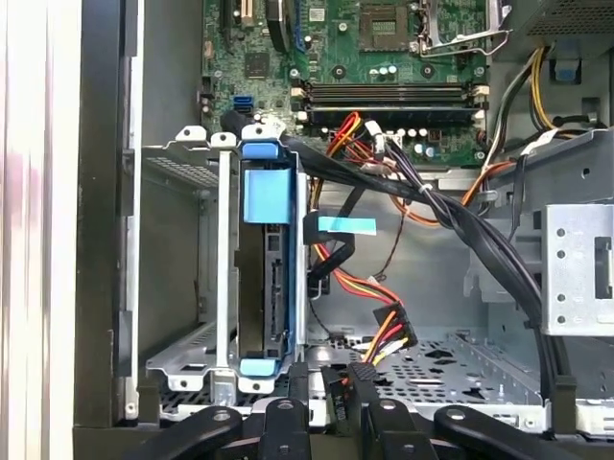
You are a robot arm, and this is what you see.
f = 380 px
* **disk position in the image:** x=271, y=288
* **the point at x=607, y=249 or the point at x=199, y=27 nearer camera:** The point at x=607, y=249
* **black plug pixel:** x=336, y=393
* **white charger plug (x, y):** Not visible
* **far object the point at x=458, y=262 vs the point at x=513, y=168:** The point at x=458, y=262
